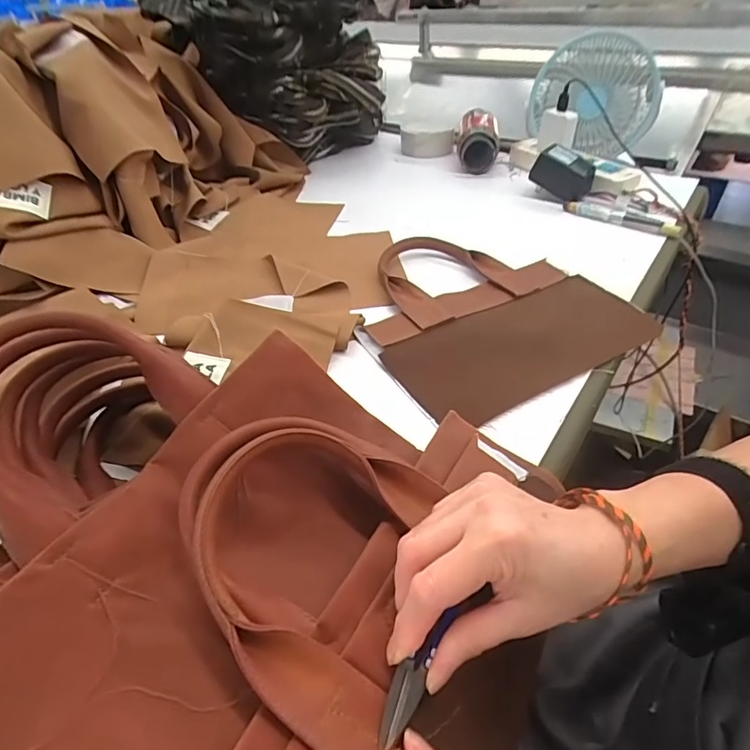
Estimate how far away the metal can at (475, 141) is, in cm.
75.6
